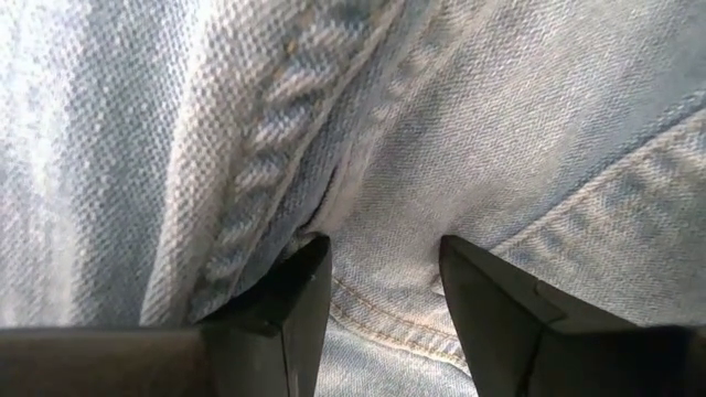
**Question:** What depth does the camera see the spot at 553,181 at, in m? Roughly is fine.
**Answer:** 0.10 metres.

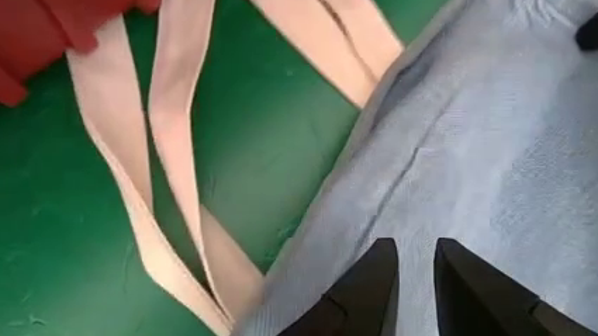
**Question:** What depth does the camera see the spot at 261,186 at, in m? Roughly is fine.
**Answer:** 0.20 metres.

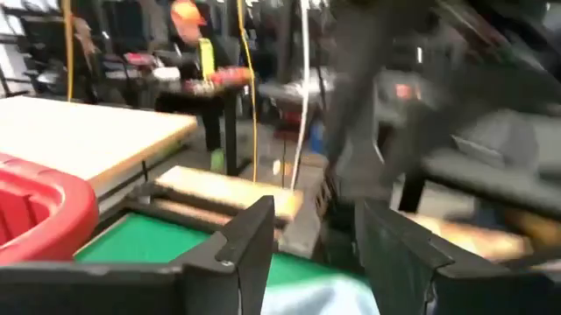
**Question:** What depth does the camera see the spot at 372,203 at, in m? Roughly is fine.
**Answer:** 0.10 metres.

